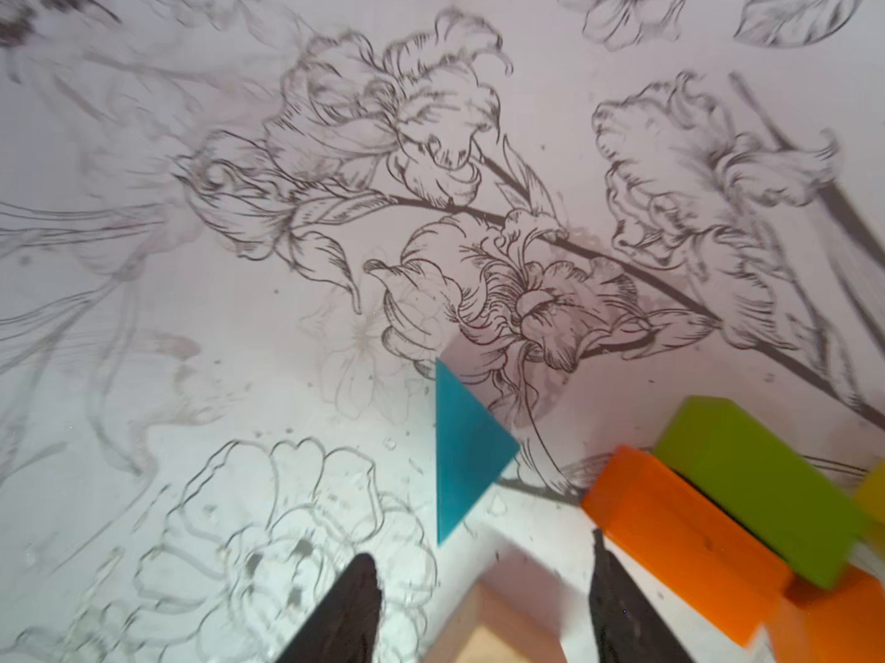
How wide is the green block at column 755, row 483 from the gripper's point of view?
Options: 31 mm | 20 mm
31 mm
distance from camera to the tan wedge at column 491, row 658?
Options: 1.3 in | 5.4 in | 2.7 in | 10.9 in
5.4 in
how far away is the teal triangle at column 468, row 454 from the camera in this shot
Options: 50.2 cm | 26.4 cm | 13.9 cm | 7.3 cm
13.9 cm
